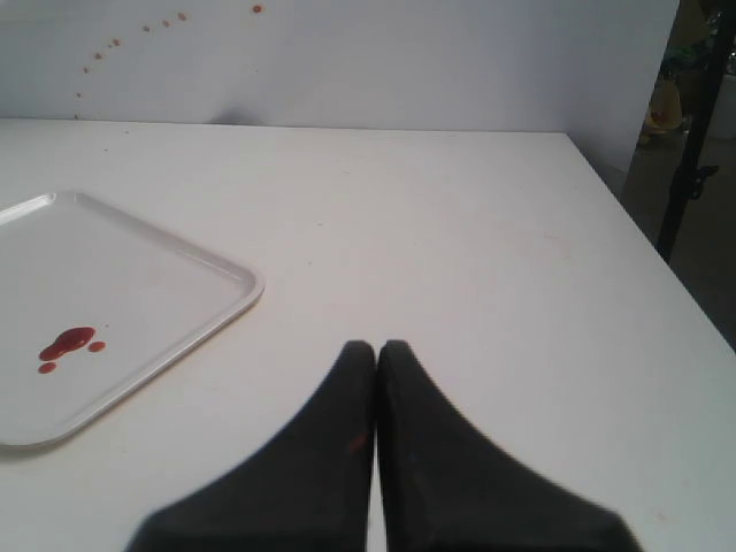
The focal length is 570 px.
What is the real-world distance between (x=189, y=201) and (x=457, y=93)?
0.341 m

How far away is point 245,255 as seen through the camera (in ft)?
1.520

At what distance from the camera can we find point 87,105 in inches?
26.99

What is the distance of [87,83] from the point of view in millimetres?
669

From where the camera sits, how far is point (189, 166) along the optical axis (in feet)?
1.965

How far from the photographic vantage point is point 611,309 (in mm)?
420

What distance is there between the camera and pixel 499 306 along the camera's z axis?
0.418m

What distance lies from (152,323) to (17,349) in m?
0.081

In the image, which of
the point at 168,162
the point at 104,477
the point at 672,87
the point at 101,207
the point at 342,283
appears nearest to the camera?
the point at 104,477

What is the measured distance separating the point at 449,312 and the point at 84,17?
519mm

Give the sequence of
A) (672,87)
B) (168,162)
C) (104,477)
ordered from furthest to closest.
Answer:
(672,87)
(168,162)
(104,477)

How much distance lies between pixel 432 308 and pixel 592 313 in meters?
0.116

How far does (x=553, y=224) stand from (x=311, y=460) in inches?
19.20

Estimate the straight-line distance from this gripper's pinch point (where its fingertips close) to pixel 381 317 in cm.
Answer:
28.3

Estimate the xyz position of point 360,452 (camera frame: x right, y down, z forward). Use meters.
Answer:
(-0.001, 0.026, 0.075)

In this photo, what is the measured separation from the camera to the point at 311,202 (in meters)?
0.543

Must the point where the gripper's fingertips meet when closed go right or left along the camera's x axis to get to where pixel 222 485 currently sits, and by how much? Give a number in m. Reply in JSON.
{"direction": "left", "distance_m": 0.018}

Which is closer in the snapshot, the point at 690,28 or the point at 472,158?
the point at 472,158

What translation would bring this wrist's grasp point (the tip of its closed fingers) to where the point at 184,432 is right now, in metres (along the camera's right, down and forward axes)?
(-0.103, 0.066, 0.195)

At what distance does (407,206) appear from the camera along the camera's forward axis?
0.543 metres

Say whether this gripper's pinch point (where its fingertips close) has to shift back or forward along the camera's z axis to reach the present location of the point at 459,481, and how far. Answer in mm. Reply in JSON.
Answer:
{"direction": "back", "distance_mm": 55}

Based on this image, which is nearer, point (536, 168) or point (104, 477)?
point (104, 477)

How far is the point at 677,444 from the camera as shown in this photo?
0.320 m

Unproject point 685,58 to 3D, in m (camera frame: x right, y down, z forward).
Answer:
(1.683, -1.029, 3.026)

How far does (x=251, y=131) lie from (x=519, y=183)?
322 millimetres

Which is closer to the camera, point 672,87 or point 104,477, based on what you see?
point 104,477

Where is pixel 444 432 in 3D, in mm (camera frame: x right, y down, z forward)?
(11, 25, 80)
